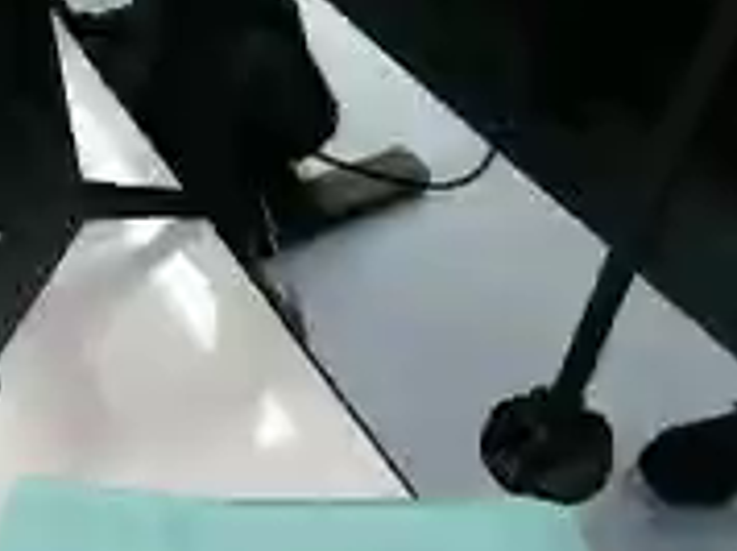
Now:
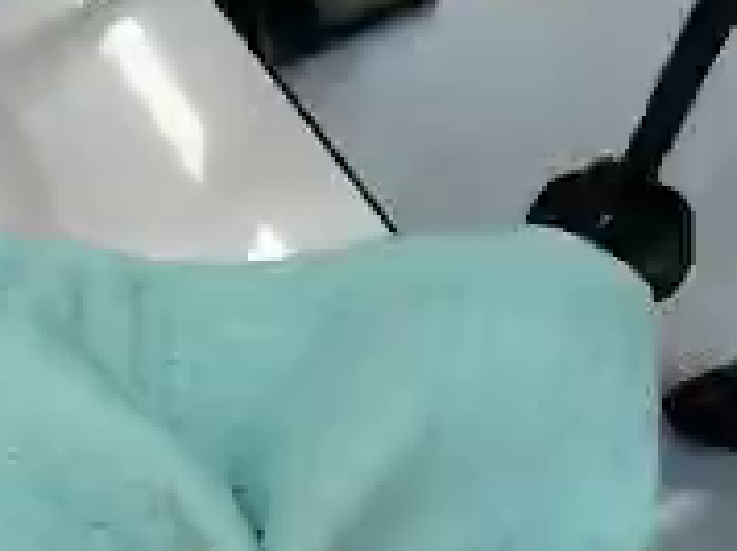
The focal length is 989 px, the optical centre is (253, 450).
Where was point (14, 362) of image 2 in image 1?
[82, 548]
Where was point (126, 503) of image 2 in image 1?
out of view
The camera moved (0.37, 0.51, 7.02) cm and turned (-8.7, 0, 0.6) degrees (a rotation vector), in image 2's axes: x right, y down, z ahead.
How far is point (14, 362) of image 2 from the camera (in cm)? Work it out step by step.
Match in image 1: (82, 548)
Lens distortion: small
Corrected for the turn = (82, 548) rotated by (8.7, 0, -0.6) degrees = (83, 399)
Disparity in x = 83 - 14 = 69 px
Pixels from centre = 83 - 253 = -170 px
Depth = (focal length * move right - pixels from centre * move ahead) / disparity = (989 * 0.37 - (-170) * 7.02) / 69 = (365.93 - (-1193.4)) / 69 = 1559.33 / 69 = 22.6 cm
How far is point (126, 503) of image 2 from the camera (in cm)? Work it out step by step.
Match in image 1: out of view, so can't triangulate
Depth: about 21.5 cm
